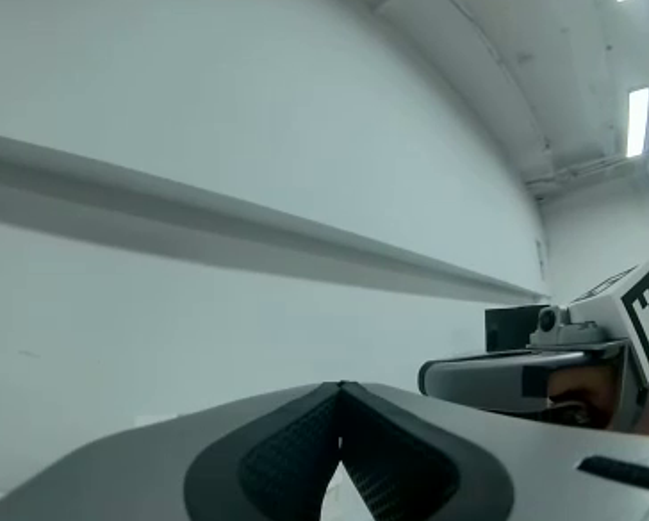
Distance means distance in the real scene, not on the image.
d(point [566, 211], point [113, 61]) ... 5.00 m.
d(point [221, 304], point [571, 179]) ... 4.42 m.
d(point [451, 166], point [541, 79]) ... 1.67 m.
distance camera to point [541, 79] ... 1.76 m.
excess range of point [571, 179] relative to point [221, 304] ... 2.06 m.
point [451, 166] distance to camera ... 1.50 m.
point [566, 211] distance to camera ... 3.18 m.
